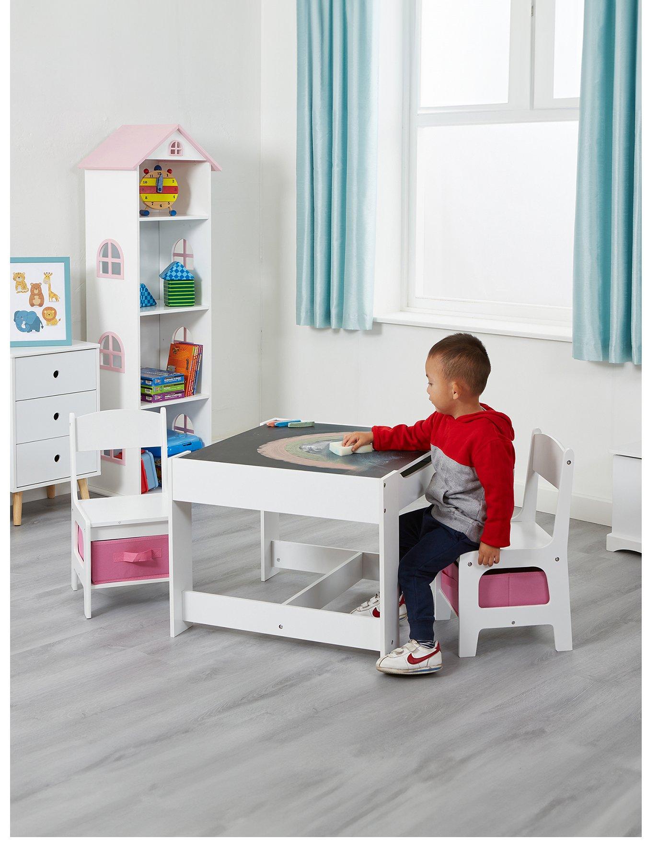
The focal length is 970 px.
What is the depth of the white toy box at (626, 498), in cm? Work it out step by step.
Opposite edges: (625, 447), (624, 550)
True size ≈ 36.3 cm
Apparent size = sqrt((625 - 624)^2 + (550 - 447)^2) = 103 px
Depth = focal length * true size / apparent size = 970 * 36.3 / 103 = 341.9 cm
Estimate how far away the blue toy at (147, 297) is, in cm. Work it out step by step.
Opposite edges: (142, 282), (146, 308)
True size ≈ 10.9 cm
Apparent size = sqrt((146 - 142)^2 + (308 - 282)^2) = 26 px
Depth = focal length * true size / apparent size = 970 * 10.9 / 26 = 406.7 cm
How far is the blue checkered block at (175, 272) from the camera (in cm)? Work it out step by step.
Opposite edges: (159, 276), (193, 275)
True size ≈ 14.4 cm
Apparent size = sqrt((193 - 159)^2 + (276 - 275)^2) = 34 px
Depth = focal length * true size / apparent size = 970 * 14.4 / 34 = 410.8 cm
